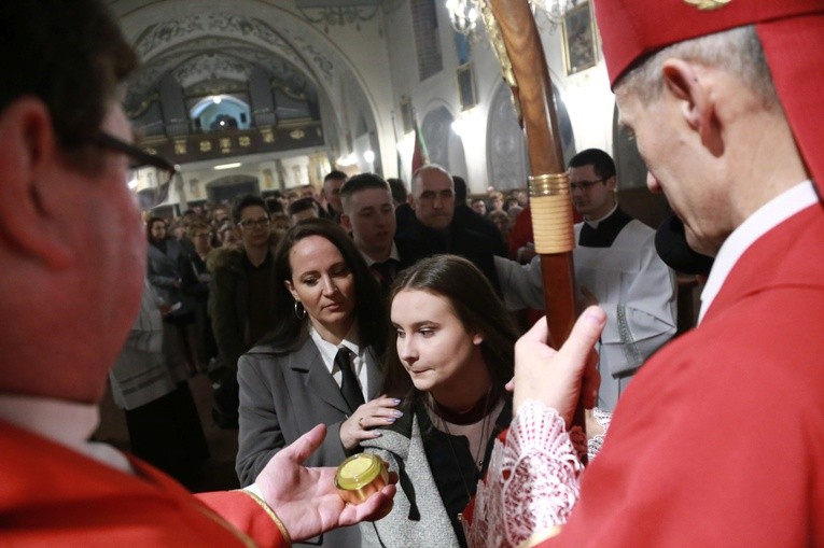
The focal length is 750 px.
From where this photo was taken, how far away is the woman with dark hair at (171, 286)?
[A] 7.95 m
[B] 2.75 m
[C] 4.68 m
C
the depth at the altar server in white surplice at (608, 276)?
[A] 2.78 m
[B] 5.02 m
A
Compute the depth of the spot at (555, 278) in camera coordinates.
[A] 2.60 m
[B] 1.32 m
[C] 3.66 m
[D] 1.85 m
B
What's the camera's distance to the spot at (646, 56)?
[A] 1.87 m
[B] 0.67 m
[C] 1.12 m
C
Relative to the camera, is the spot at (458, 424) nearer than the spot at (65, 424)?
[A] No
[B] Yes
A
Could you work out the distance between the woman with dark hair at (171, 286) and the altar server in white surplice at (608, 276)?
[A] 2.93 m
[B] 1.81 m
A
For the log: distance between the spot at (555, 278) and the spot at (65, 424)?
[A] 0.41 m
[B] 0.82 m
B
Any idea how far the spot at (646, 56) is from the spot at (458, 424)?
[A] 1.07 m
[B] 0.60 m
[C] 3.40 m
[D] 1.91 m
A
